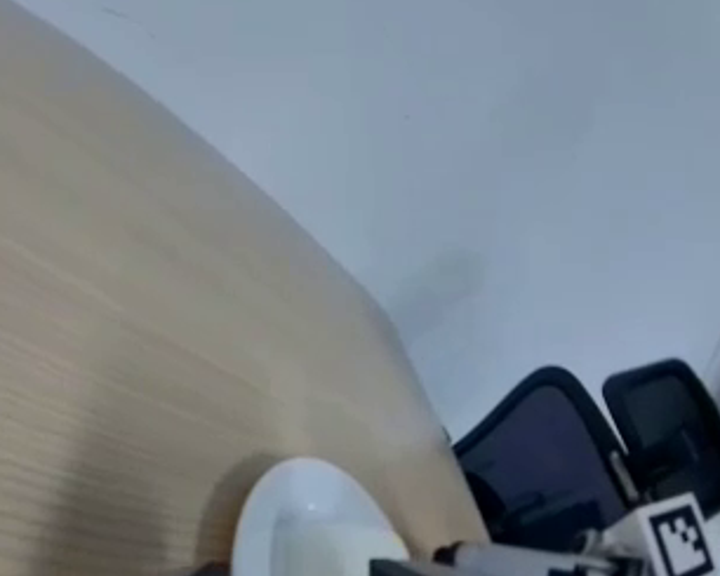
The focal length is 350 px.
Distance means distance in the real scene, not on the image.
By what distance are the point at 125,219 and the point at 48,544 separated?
20.9 cm

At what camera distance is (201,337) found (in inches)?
8.03

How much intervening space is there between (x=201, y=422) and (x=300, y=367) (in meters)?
0.132

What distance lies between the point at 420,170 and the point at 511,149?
0.621 feet

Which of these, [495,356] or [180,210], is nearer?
[180,210]

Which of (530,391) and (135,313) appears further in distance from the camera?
(530,391)

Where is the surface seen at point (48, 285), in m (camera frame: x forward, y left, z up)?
(0.129, 0.142, 0.010)

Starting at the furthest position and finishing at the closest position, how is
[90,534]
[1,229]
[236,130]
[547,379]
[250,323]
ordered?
[547,379]
[236,130]
[250,323]
[1,229]
[90,534]

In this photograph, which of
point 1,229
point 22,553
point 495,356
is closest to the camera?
point 22,553

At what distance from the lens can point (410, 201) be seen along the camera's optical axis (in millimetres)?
679

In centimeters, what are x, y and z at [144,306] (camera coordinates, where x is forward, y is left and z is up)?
(17.8, 12.0, -0.5)

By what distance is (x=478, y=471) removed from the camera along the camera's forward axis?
739 mm

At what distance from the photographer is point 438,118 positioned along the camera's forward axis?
2.013ft

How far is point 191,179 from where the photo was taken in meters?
0.362

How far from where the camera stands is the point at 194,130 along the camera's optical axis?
1.638 feet

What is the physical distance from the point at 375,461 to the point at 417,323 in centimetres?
57.6

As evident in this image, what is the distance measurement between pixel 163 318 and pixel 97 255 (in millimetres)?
53

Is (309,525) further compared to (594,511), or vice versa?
(594,511)

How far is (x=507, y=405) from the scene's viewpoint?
755mm

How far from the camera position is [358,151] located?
1.974ft

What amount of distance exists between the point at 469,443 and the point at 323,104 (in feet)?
2.440

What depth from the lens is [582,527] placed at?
1.834 feet

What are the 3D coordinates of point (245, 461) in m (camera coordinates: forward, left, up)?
(0.165, 0.059, -0.091)
